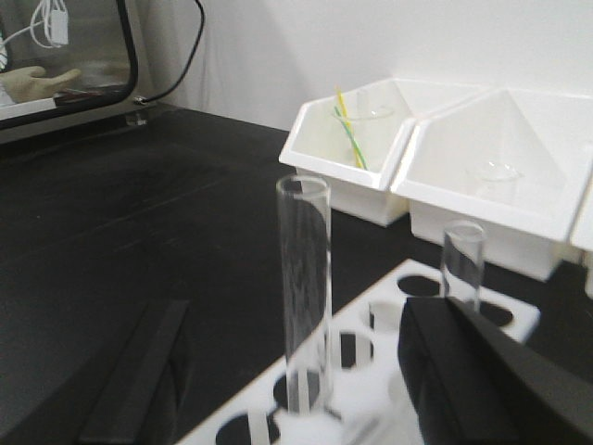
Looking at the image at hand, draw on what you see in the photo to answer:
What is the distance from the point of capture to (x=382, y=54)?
0.679m

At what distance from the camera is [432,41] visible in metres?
0.618

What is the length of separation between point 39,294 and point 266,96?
1.868ft

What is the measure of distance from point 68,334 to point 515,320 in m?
0.365

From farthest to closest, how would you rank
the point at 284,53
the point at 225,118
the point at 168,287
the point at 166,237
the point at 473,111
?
the point at 225,118
the point at 284,53
the point at 166,237
the point at 473,111
the point at 168,287

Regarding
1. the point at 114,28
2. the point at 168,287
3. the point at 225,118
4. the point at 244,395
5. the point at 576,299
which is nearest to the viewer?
the point at 244,395

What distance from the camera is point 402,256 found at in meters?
0.462

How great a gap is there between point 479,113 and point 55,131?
73.0 cm

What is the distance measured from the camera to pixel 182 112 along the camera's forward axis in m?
1.094

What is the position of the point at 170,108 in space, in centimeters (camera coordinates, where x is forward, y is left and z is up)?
(110.8, 30.1, 24.1)

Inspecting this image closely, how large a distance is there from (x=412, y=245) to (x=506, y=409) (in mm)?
409

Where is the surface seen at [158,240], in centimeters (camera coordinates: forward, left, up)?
(54.0, 16.0, -3.8)

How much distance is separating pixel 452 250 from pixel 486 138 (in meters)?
0.387

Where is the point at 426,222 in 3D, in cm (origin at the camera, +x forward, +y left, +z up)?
(45.1, -12.8, -1.4)

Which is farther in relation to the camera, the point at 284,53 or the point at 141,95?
the point at 141,95

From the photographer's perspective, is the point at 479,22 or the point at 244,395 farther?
the point at 479,22

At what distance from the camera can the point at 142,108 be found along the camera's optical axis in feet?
3.199

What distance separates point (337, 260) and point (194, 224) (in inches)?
8.01

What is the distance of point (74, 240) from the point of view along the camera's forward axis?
54.8cm

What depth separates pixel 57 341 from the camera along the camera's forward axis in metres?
0.381

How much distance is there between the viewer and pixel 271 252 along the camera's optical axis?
0.500 m

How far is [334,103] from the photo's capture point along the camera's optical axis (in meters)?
0.572

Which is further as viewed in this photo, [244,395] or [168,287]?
[168,287]
